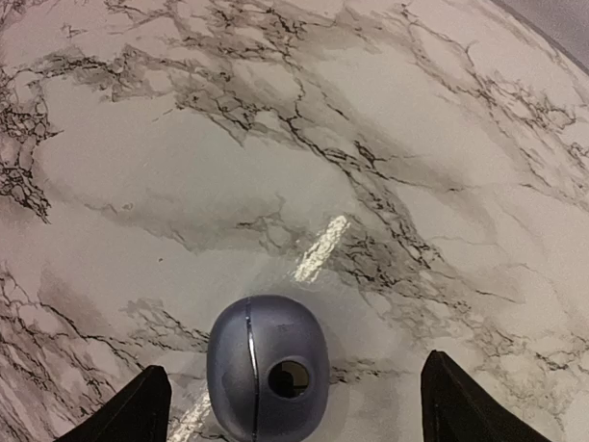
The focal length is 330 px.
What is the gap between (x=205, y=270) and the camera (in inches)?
5.78

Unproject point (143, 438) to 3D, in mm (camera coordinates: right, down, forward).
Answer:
(-44, 64, 76)

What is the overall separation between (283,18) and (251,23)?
0.066 feet

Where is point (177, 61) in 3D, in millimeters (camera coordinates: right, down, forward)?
(-70, -96, 175)

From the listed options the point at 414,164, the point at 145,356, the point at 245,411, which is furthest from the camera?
the point at 414,164

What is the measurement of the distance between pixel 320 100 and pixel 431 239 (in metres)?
0.091

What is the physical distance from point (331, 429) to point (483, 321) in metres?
0.089

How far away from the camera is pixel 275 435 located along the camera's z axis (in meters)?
0.106

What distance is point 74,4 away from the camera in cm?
19.6

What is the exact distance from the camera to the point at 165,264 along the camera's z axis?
147 mm

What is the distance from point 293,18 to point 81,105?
144mm

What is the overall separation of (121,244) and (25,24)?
0.253m

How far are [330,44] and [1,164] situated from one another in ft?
0.757

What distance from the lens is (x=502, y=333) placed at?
0.139m

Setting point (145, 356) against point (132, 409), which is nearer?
point (132, 409)

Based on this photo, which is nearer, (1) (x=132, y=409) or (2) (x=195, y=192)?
(1) (x=132, y=409)

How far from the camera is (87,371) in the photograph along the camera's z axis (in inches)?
5.27

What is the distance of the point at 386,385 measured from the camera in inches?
5.30

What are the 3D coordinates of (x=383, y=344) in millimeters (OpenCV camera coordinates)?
(40, 55, 139)

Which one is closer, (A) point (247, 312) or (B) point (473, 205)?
(A) point (247, 312)

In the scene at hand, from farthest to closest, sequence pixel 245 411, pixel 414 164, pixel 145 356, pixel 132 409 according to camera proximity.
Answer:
pixel 414 164
pixel 145 356
pixel 245 411
pixel 132 409

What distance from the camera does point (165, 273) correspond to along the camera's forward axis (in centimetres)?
14.6

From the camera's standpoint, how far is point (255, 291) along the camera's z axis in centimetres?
14.5
